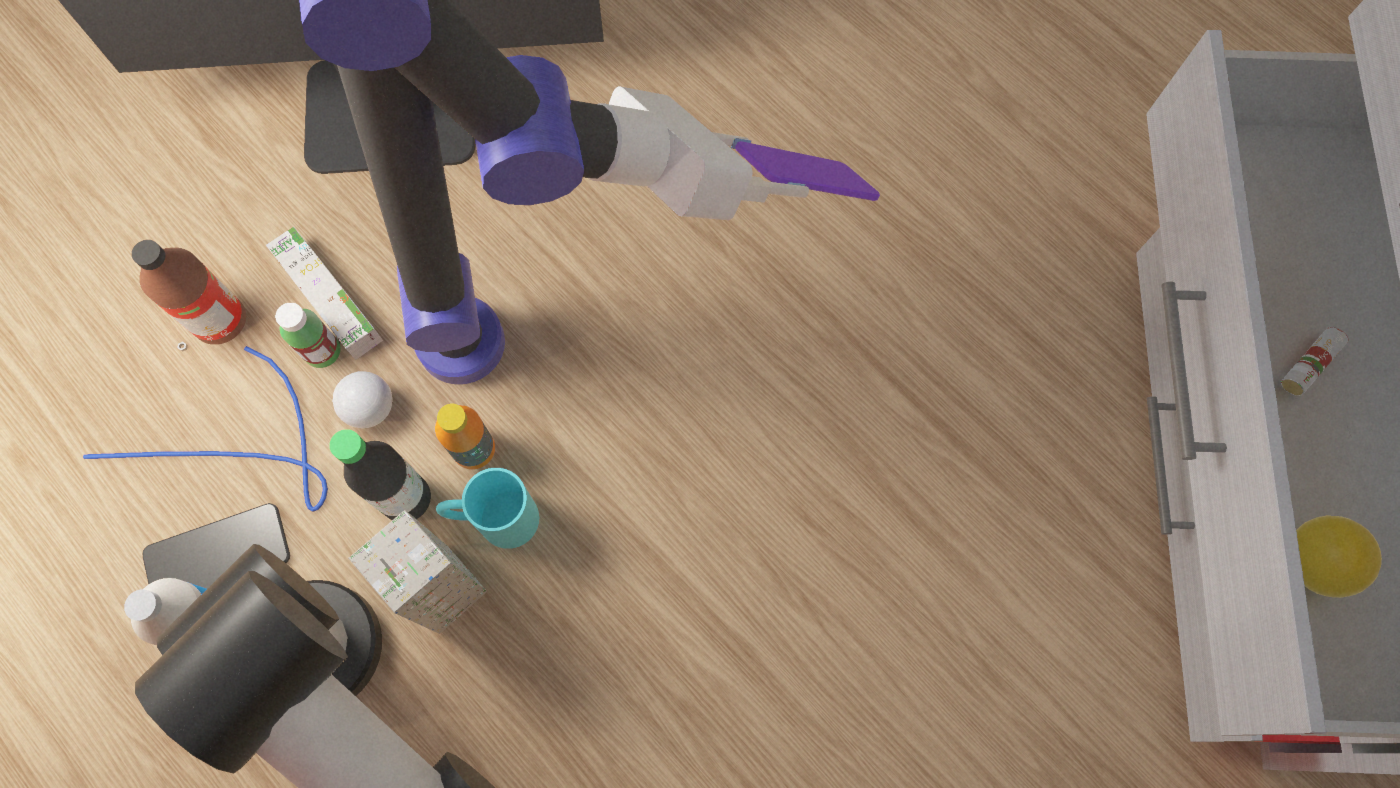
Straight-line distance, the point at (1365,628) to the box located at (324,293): 112.8 cm.
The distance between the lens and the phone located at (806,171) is 106.6 cm.
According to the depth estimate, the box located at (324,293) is 128.0 cm from the camera.
